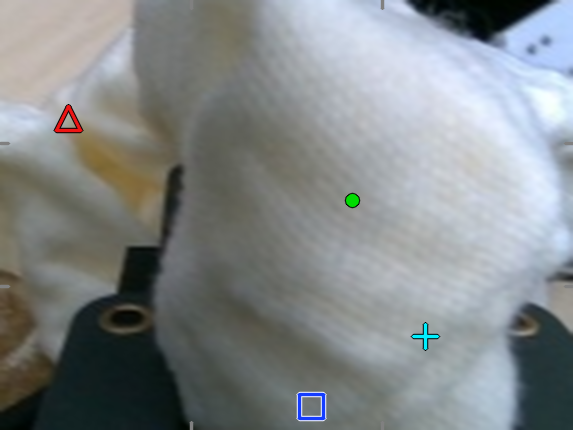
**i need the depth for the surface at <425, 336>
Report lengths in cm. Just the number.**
5.4

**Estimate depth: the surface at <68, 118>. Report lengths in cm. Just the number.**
14.5

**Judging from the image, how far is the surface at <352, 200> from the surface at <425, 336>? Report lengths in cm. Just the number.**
1.2

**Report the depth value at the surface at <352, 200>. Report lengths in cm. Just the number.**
5.1

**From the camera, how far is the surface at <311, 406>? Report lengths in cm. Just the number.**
5.7

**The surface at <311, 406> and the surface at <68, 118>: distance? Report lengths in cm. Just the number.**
10.8

